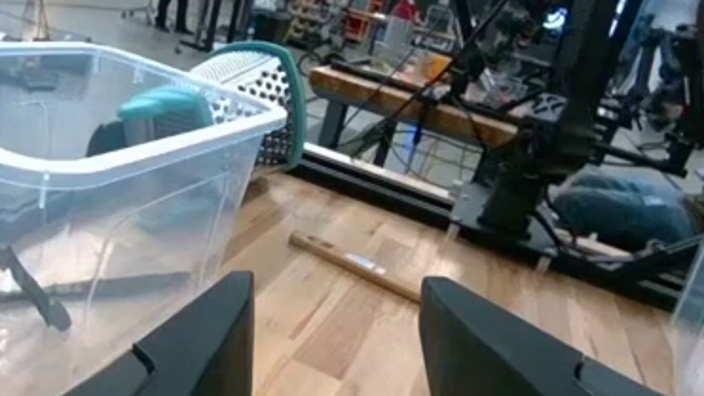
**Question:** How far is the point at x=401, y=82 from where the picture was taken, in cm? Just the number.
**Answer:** 193.7

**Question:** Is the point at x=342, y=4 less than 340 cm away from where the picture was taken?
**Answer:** nope

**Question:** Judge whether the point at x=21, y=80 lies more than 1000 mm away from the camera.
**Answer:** nope

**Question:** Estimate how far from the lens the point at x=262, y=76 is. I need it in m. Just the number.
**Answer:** 0.674

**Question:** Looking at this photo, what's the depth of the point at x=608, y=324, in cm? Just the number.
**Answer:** 65.5

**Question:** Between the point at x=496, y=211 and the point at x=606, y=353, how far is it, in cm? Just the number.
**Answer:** 22.2

